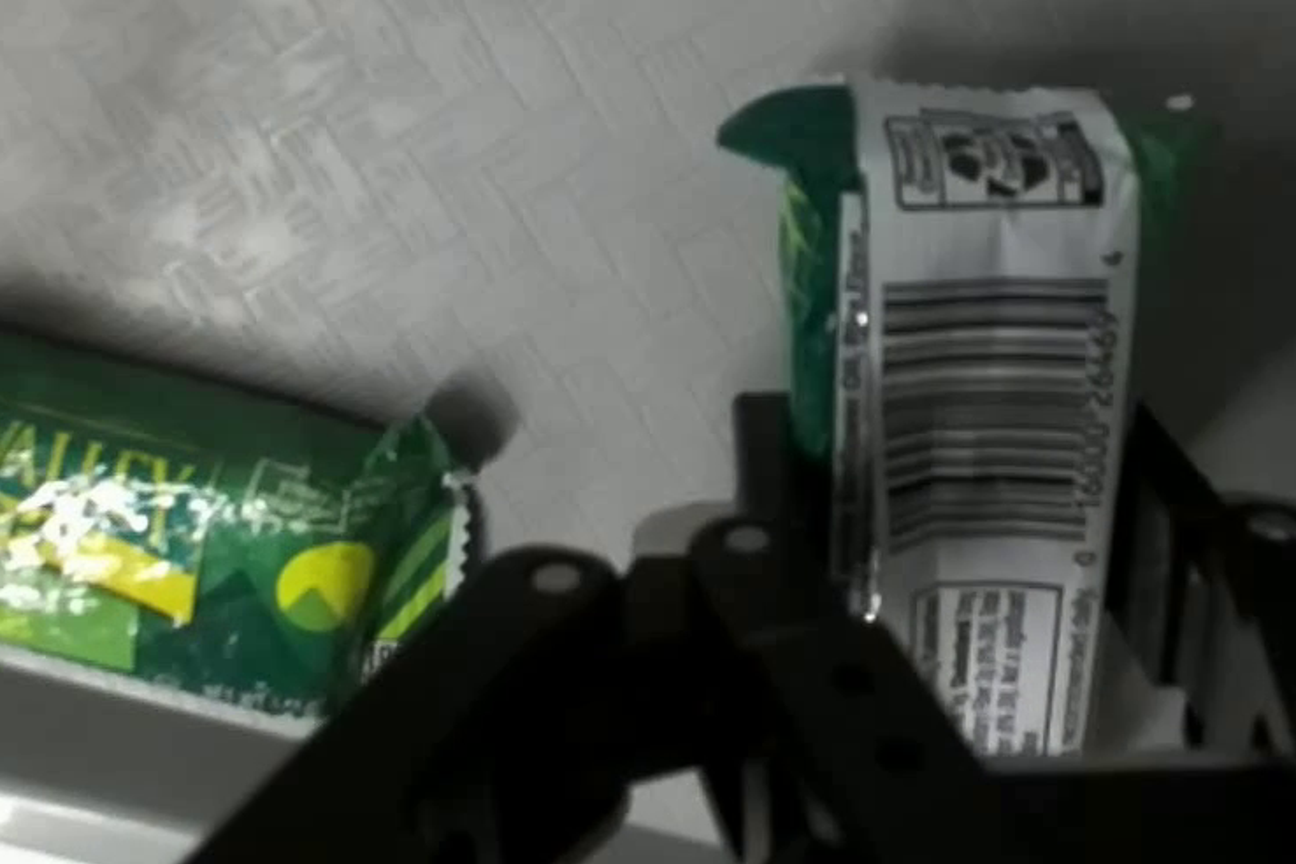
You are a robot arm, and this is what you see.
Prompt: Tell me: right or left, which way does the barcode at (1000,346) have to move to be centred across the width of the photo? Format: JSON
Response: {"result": "left"}

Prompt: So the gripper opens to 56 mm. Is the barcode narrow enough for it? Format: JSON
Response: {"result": true}

